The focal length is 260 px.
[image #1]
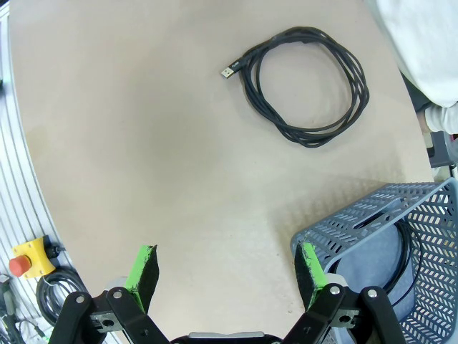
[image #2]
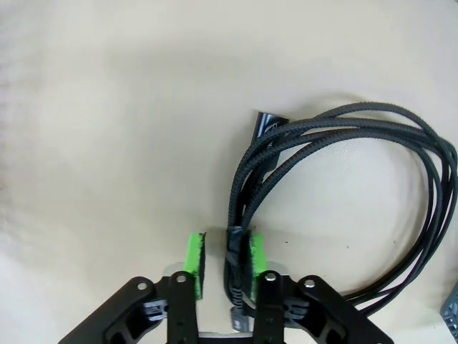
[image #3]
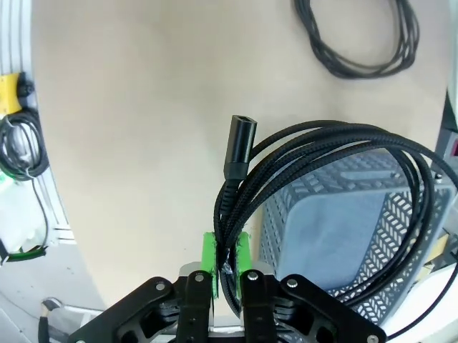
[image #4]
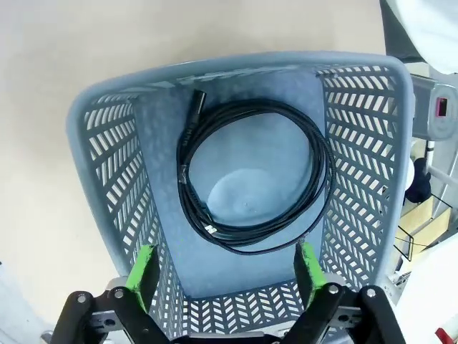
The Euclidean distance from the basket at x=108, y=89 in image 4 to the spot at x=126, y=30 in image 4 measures 14.1 centimetres.
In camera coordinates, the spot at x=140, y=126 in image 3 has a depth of 29.2 centimetres.
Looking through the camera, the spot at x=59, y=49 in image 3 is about 23.7 centimetres away.
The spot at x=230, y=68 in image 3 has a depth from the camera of 27.1 centimetres.
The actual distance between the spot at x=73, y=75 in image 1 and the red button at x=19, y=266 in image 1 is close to 35.5 centimetres.
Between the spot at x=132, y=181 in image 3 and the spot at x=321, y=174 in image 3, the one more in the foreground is the spot at x=321, y=174 in image 3.
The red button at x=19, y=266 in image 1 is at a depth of 34.9 centimetres.
